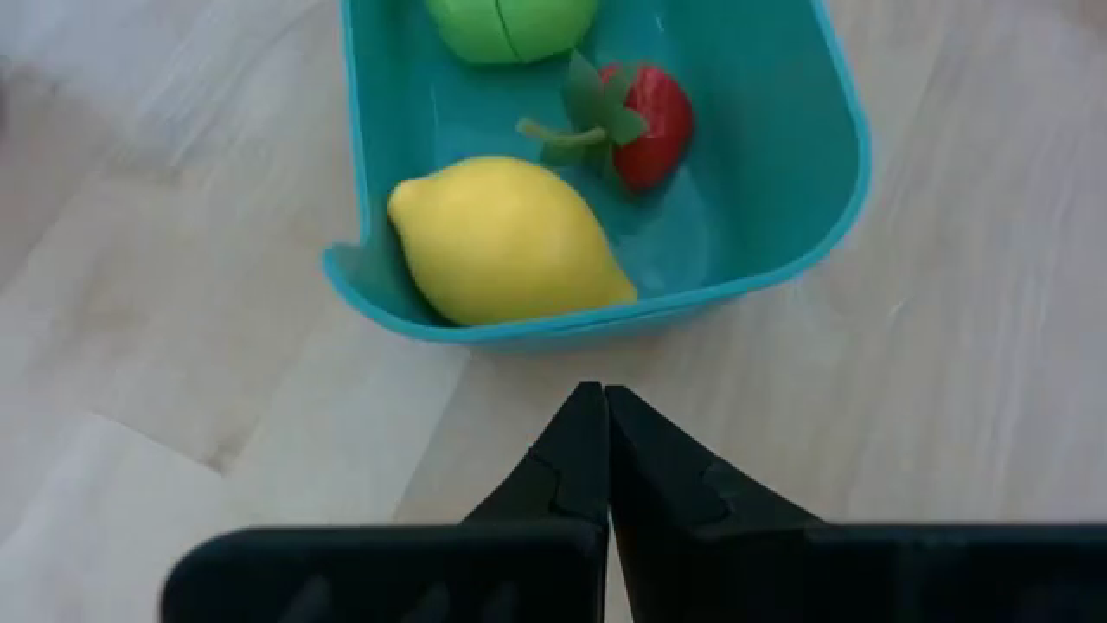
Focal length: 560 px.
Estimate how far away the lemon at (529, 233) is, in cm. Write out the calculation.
Physical size ≈ 4.5 cm
Opposite edges: (405, 254), (597, 222)
Apparent size = sqrt((597 - 405)^2 + (254 - 222)^2) = 195 px
Depth = focal length * physical size / apparent size = 560 * 4.5 / 195 = 12.9 cm
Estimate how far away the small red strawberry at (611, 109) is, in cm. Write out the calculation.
Physical size ≈ 2.7 cm
Opposite edges: (594, 164), (625, 69)
Apparent size = sqrt((625 - 594)^2 + (164 - 69)^2) = 100 px
Depth = focal length * physical size / apparent size = 560 * 2.7 / 100 = 15.1 cm
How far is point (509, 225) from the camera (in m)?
0.124
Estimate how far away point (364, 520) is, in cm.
14.7
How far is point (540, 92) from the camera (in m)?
0.174
